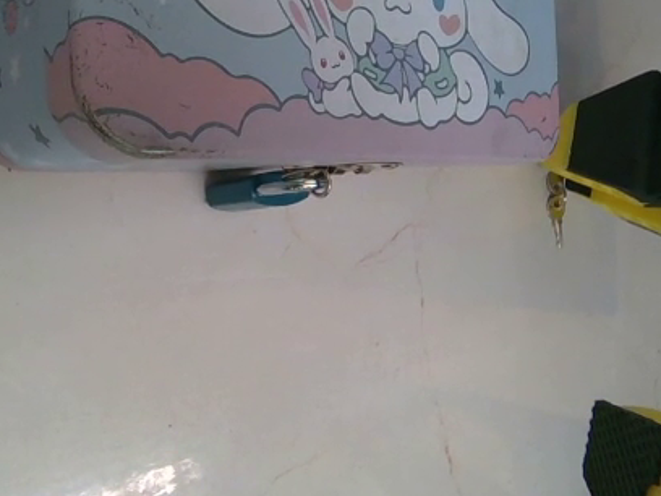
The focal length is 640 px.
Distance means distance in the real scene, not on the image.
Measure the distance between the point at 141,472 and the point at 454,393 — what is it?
163 millimetres

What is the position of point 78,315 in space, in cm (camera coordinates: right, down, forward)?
(-7.4, 2.0, 18.2)

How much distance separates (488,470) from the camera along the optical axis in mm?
334

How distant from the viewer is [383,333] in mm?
277

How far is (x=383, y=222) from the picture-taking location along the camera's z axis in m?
0.276

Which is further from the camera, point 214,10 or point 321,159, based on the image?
point 321,159

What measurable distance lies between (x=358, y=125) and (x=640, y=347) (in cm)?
37.6

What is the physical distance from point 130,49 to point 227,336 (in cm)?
12.7

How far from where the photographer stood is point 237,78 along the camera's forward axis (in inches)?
5.14

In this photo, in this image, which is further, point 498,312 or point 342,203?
point 498,312

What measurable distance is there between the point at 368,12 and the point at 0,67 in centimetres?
9.1

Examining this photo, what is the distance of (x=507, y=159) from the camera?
0.206 meters

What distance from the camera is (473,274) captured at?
0.323 meters

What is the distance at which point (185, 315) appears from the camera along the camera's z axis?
0.208 m

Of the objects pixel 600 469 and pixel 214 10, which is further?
pixel 214 10

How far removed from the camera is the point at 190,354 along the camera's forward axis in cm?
21.0

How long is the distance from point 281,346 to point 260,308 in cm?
1.7

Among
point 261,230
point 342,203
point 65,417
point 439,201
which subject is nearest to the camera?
point 65,417

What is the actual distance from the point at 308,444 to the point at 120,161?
0.159m

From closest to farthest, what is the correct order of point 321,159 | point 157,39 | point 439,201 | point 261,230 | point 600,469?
point 600,469
point 157,39
point 321,159
point 261,230
point 439,201

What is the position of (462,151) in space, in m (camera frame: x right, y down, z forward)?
(0.037, -0.028, 0.187)

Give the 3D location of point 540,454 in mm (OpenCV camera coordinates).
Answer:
(113, 112, 368)

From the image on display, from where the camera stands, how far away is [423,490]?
0.298 m
